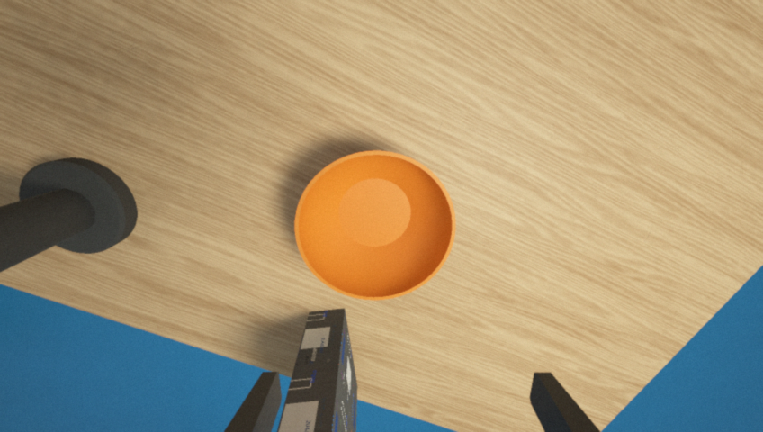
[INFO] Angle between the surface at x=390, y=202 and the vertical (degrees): 90°
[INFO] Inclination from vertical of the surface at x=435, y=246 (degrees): 27°
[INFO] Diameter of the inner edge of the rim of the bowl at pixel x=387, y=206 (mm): 132 mm
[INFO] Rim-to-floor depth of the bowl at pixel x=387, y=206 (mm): 46 mm
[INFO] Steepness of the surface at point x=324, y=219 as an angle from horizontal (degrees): 47°
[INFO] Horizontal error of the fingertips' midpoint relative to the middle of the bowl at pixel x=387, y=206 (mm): 36 mm
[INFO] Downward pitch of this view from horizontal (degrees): 70°
